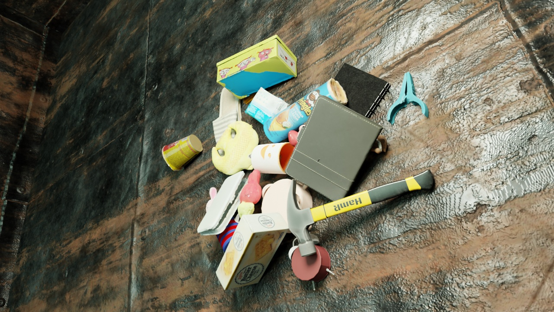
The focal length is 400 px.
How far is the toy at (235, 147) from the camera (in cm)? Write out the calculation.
Endpoints: (234, 121), (234, 173)
Real size: about 15.6 cm
Apparent size = 173 - 121 = 52 px
Depth = focal length * real size / apparent size = 400 * 15.6 / 52 = 120.0 cm
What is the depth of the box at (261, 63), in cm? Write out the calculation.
Endpoints: (221, 85), (291, 51)
Real size: about 23.4 cm
Apparent size = sqrt((291 - 221)^2 + (85 - 51)^2) = 78 px
Depth = focal length * real size / apparent size = 400 * 23.4 / 78 = 120.0 cm
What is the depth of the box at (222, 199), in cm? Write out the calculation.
Endpoints: (243, 171), (203, 235)
Real size: about 21.0 cm
Apparent size = sqrt((243 - 203)^2 + (235 - 171)^2) = 75 px
Depth = focal length * real size / apparent size = 400 * 21.0 / 75 = 112.0 cm
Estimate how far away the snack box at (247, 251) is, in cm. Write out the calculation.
Endpoints: (270, 213), (226, 289)
Real size: about 21.3 cm
Apparent size = sqrt((270 - 226)^2 + (289 - 213)^2) = 88 px
Depth = focal length * real size / apparent size = 400 * 21.3 / 88 = 96.8 cm
